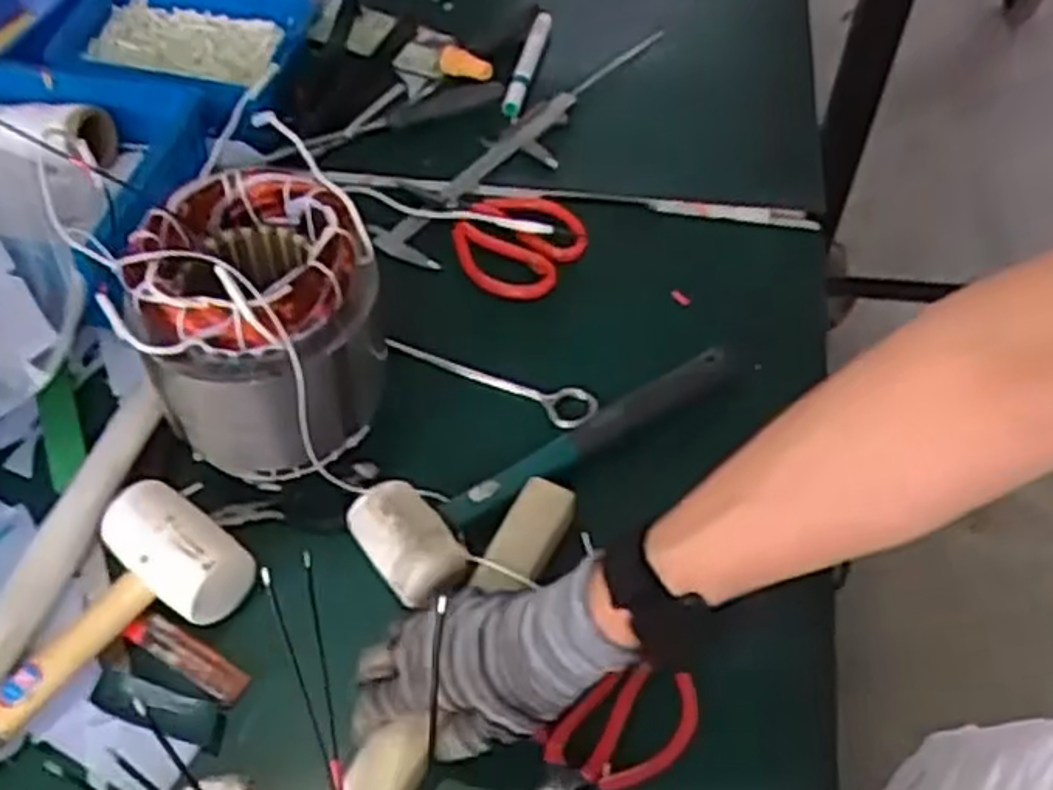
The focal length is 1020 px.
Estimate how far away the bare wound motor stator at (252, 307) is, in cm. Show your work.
Endpoints: (256, 167), (258, 485)
True size ≈ 19.7 cm
Size in pixels = √((258 − 256)² + (485 − 167)²) = 318 px
Distance from the camera = focal length × true size / size in pixels = 1020 × 19.7 / 318 = 63.2 cm
